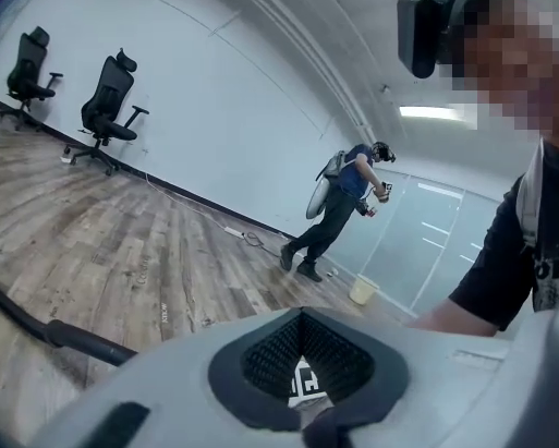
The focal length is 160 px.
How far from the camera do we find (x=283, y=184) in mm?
2893

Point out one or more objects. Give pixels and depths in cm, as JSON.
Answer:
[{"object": "small bucket", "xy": [364, 291], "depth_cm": 147.3}, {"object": "person", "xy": [341, 209], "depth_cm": 147.8}]

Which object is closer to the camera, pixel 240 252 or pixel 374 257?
pixel 240 252

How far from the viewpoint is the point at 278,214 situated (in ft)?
10.024

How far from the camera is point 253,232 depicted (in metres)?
2.269

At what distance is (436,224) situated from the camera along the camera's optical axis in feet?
6.709

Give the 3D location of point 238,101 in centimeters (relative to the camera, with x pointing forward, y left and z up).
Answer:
(202.7, 61.7, 172.0)

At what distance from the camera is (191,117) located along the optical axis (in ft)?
5.990

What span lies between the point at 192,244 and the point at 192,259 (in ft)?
0.650

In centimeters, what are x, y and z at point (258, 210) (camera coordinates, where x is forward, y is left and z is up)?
(282.8, 35.6, 22.6)

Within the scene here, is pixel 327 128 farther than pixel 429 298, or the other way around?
pixel 327 128

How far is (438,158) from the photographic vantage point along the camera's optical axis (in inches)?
88.48

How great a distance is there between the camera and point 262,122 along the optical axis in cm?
231.1

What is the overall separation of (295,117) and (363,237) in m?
2.534

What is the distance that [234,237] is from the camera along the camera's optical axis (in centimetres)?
165.0

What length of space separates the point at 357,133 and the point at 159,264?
4.104m

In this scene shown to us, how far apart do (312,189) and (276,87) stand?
1.937 metres

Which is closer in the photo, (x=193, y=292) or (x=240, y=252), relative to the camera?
(x=193, y=292)
